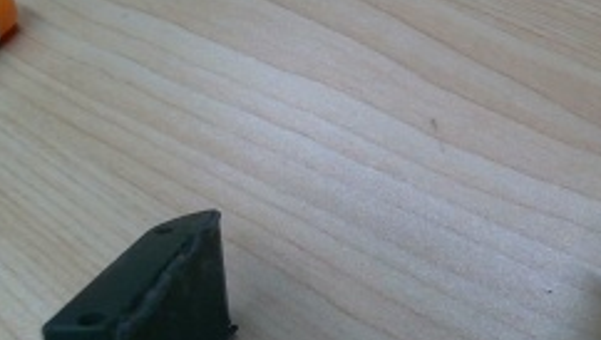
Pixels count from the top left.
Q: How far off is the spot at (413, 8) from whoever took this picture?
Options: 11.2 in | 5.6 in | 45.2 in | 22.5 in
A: 5.6 in
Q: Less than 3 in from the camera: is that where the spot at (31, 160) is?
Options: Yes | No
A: No
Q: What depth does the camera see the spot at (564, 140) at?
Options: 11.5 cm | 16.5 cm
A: 11.5 cm
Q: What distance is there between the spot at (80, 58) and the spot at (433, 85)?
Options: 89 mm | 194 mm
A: 89 mm
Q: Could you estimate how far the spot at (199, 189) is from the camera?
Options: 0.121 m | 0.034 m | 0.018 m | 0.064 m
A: 0.121 m
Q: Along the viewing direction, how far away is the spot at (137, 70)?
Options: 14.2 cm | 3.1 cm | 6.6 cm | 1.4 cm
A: 14.2 cm
